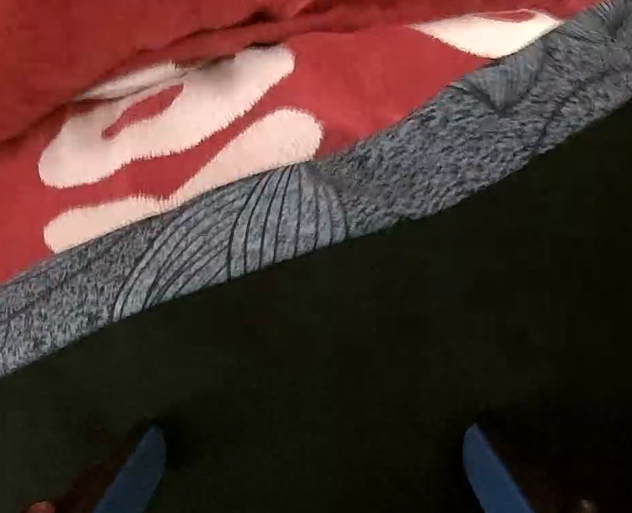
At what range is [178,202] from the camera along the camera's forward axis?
0.507ft

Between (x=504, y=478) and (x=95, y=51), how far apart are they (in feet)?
0.70

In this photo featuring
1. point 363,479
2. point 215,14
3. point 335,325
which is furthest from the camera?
point 215,14

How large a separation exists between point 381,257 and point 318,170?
3.8 cm

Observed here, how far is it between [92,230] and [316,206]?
3.71 inches

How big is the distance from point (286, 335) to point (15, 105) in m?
0.17

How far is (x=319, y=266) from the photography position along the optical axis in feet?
0.43

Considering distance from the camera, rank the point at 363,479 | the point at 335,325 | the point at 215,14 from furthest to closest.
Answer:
the point at 215,14 → the point at 335,325 → the point at 363,479

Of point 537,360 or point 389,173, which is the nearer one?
point 537,360

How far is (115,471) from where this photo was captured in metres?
0.08

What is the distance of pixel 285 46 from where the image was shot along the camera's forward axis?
6.99 inches

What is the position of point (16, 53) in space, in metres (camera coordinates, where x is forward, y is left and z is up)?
(0.127, 0.123, 0.090)

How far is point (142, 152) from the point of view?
0.17 meters

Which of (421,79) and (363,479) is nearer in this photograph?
(363,479)

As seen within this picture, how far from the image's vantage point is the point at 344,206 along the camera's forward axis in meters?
0.14

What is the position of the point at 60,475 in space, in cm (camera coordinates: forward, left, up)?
(10.4, 8.4, -6.9)

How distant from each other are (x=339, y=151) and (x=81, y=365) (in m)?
0.12

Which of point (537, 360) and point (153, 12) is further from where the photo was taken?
point (153, 12)

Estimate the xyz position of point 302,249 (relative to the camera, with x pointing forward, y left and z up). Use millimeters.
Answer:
(135, 4, 2)

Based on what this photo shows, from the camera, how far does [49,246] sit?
156 millimetres

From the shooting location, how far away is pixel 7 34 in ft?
0.38

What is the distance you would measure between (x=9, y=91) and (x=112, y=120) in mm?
57

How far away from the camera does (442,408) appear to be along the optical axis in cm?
10.9
